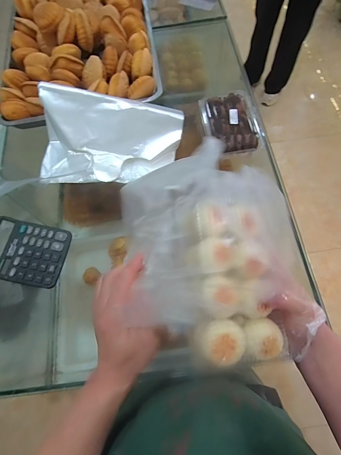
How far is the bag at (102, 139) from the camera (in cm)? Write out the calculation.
Edges: (45, 119), (184, 119)
True size: about 31.0 cm
Size in pixels = 184 - 45 = 139 px
Focal length: about 270 px
Depth = focal length * true size / size in pixels = 270 * 31.0 / 139 = 60.2 cm
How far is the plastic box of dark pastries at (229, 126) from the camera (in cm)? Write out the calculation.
Edges: (224, 95), (237, 153)
True size: about 13.1 cm
Size in pixels = sqrt((237 - 224)^2 + (153 - 95)^2) = 59 px
Depth = focal length * true size / size in pixels = 270 * 13.1 / 59 = 59.9 cm
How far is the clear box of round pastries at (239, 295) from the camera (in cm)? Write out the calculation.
Edges: (236, 204), (234, 366)
True size: about 19.9 cm
Size in pixels = sqrt((236 - 234)^2 + (366 - 204)^2) = 162 px
Depth = focal length * true size / size in pixels = 270 * 19.9 / 162 = 33.2 cm
